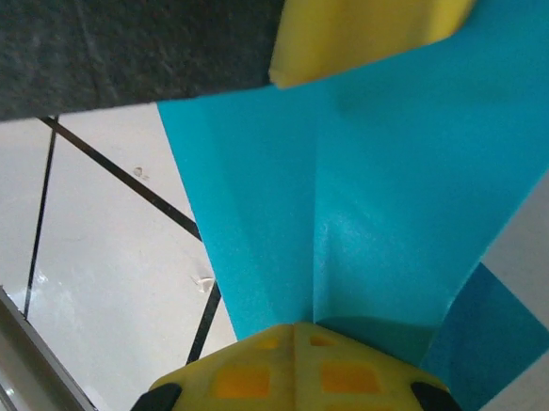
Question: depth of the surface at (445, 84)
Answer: ~6.7 centimeters

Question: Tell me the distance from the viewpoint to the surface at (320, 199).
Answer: ~8.5 centimeters

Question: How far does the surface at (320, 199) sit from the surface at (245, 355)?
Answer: ~3.7 centimeters

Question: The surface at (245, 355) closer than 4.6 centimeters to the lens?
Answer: no

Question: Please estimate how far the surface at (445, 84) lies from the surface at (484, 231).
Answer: ~2.8 centimeters

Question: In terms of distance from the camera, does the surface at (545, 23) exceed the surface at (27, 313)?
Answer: no

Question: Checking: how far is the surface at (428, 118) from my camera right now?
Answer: ~6.9 centimeters

